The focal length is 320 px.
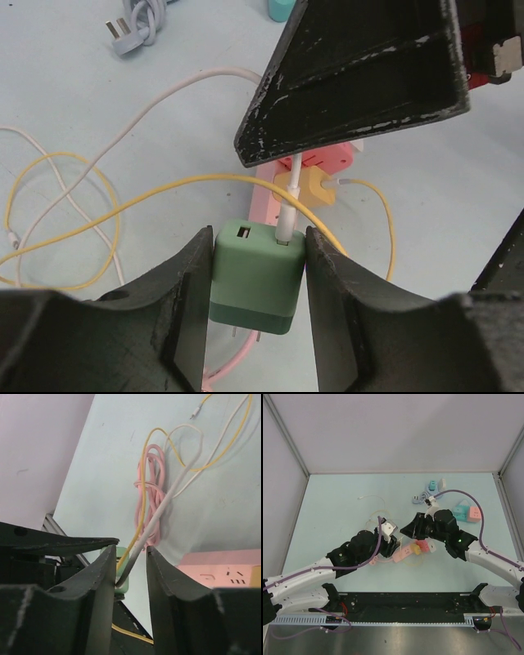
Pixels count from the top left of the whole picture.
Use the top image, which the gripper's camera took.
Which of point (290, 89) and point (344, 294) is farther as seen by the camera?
point (290, 89)

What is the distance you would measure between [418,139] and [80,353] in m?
0.396

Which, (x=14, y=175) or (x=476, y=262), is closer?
(x=476, y=262)

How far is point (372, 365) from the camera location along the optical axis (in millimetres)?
60

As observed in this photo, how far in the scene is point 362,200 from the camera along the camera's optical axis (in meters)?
0.344

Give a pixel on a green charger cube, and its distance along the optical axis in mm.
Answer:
[256,278], 133 mm

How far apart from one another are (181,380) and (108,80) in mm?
409

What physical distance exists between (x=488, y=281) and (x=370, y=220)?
129mm

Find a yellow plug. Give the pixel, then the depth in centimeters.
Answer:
(307,186), 27.2 centimeters

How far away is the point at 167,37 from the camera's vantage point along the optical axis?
427 millimetres

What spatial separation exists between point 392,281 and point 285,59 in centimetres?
27.4

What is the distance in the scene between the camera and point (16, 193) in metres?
0.347

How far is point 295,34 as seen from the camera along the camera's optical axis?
10.3 cm

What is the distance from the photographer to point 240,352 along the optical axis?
273 millimetres

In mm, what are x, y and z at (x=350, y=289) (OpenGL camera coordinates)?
(22, -24, -78)

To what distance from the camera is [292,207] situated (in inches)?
5.35

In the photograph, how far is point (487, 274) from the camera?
0.315m

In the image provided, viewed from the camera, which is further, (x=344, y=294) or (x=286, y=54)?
(x=286, y=54)

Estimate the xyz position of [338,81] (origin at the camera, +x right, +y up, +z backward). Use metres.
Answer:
(0.026, 0.038, -0.107)

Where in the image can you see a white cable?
[288, 212]
